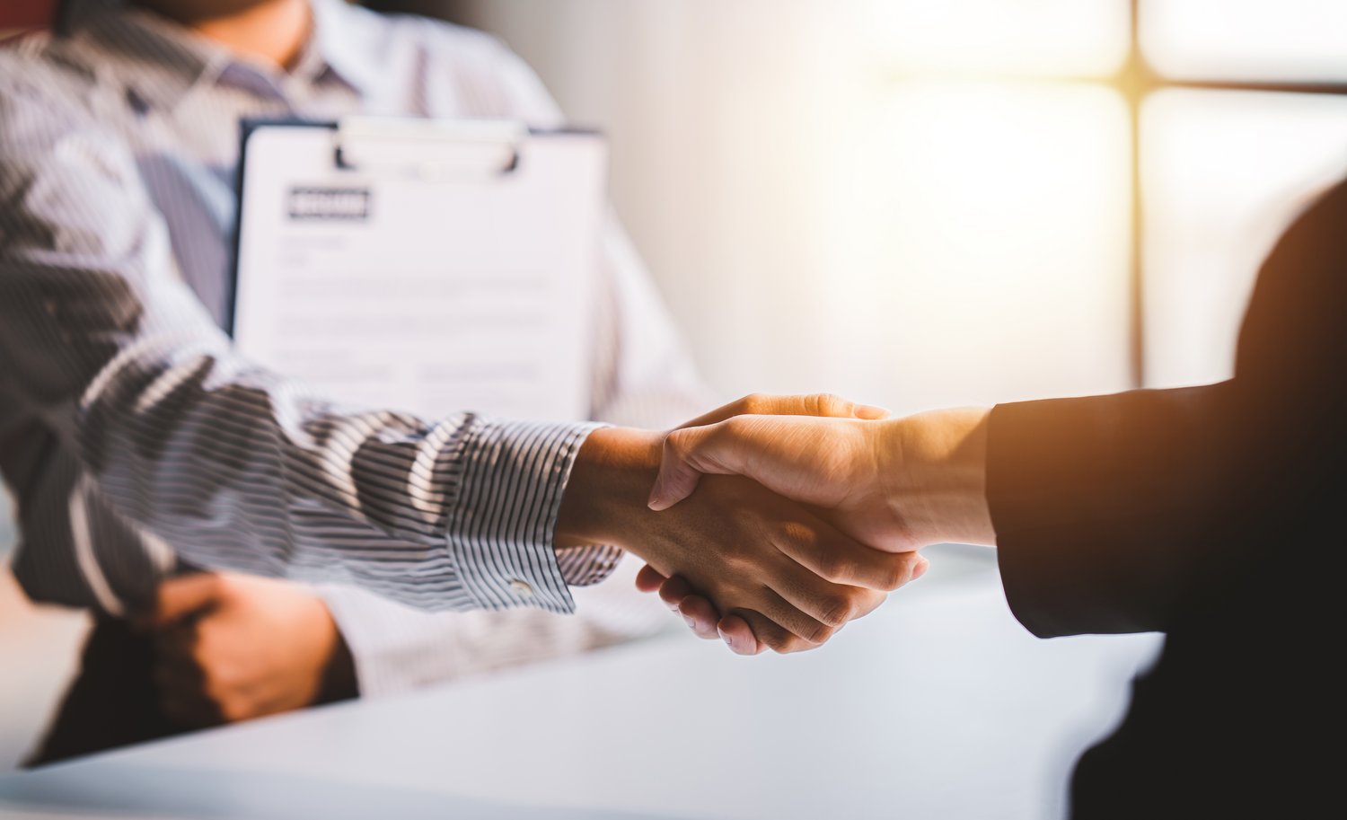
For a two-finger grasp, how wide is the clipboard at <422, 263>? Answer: Around 233 millimeters
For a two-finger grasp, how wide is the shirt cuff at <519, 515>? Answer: Around 82 millimeters
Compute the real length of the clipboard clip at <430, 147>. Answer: Around 117 millimeters
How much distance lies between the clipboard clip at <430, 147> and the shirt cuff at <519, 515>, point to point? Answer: Around 319 millimeters
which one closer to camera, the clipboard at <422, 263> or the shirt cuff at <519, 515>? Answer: The shirt cuff
